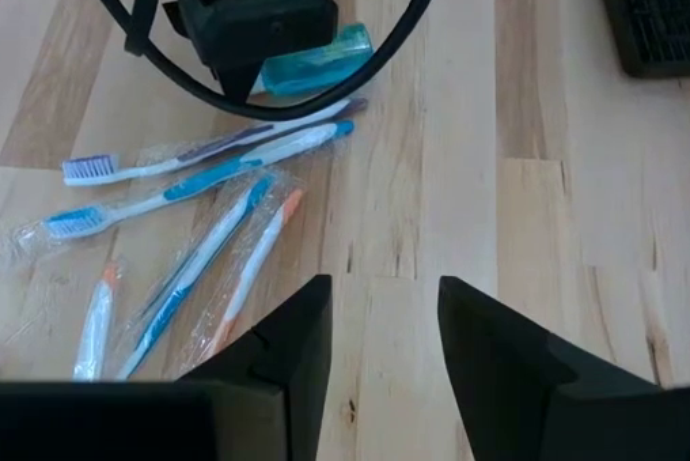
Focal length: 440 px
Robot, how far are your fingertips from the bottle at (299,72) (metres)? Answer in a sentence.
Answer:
From the end effector fingertips to the bottle at (299,72) it is 0.189 m.
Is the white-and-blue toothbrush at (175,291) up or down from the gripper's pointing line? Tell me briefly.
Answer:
It's down.
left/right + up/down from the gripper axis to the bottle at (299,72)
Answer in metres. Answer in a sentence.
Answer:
Move the gripper 0.037 m to the left and 0.044 m up.
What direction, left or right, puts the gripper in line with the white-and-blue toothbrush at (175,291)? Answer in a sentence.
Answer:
To reach the white-and-blue toothbrush at (175,291), the hand has to go left.
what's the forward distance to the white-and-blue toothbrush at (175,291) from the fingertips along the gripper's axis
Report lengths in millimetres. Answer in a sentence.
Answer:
Measured along the approach axis, the fingertips are short of the white-and-blue toothbrush at (175,291) by 113 mm.
